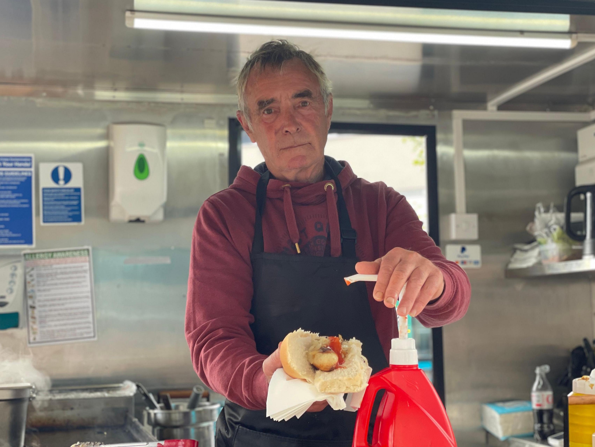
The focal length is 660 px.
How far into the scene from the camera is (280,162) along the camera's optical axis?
172 cm

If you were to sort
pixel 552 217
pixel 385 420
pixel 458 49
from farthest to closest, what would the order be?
pixel 552 217
pixel 458 49
pixel 385 420

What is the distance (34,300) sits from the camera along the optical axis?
325 centimetres

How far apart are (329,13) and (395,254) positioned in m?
1.36

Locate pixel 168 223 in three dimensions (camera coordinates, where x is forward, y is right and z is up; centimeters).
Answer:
(340, -67, 0)

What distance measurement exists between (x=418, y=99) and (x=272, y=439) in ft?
8.41

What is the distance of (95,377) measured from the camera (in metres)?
3.27

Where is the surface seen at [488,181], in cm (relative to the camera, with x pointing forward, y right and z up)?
(370, 108, 24)

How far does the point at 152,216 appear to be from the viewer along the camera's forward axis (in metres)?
3.29

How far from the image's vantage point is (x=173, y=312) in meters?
3.37

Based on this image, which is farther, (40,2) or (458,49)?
(458,49)

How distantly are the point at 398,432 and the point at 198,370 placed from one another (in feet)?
1.74

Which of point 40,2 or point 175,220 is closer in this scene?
point 40,2

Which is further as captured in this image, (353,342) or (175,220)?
(175,220)

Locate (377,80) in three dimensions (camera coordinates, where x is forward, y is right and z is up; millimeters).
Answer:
(3307, 404, 721)

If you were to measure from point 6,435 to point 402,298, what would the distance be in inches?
66.0

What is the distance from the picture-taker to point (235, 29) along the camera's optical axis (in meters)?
2.35

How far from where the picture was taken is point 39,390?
10.2ft

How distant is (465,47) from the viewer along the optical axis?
9.11 ft

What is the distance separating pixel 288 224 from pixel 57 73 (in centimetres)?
198

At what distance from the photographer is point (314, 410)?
1276mm

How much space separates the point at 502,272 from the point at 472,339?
41cm

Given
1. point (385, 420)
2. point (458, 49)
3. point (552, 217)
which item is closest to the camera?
point (385, 420)
